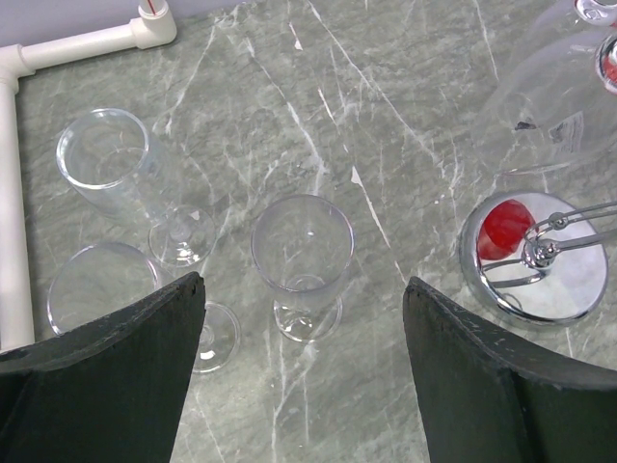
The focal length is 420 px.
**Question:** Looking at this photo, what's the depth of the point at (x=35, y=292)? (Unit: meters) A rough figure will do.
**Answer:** 0.42 meters or so.

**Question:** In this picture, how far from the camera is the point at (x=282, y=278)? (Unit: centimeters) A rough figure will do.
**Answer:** Maybe 42 centimeters.

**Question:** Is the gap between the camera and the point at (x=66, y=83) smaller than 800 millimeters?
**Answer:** yes

